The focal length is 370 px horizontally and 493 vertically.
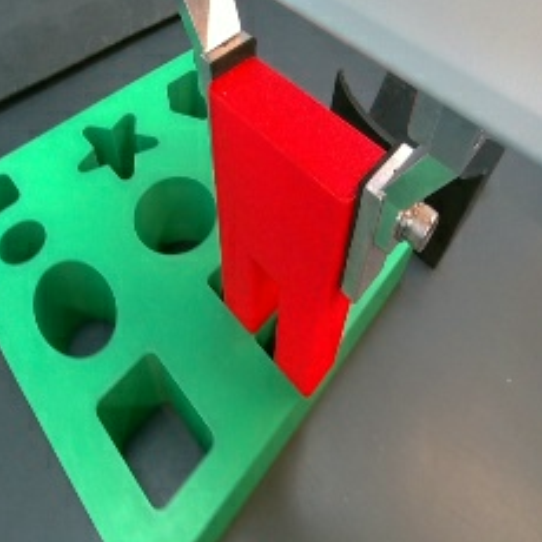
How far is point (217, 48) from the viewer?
135 mm

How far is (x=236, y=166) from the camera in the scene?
0.449 ft

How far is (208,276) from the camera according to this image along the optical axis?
21.5 centimetres

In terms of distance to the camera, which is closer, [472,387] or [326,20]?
[326,20]

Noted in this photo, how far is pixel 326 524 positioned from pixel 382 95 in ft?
0.988

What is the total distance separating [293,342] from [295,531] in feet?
0.304

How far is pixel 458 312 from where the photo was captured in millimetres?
279

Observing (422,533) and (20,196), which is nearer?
(422,533)

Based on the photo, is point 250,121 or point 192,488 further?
point 192,488

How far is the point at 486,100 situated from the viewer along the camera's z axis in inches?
2.53

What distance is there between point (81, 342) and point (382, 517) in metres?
0.206

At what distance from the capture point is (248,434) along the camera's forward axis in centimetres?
17.4

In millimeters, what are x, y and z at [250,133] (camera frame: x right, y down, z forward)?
(-7, -34, 124)

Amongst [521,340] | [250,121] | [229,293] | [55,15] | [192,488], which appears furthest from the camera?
[55,15]

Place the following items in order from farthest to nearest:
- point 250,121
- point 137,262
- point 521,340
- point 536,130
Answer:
1. point 521,340
2. point 137,262
3. point 250,121
4. point 536,130

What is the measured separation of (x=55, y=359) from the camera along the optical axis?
18.3cm

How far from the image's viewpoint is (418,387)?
0.247 meters

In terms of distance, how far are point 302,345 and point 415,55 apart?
105 mm

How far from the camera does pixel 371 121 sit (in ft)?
0.926

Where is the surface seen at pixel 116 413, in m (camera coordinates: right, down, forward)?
(-0.082, 0.057, 0.192)

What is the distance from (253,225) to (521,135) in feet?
0.314

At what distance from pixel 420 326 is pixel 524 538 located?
11.0 centimetres

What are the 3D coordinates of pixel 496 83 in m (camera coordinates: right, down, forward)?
(0.038, -0.024, 0.062)
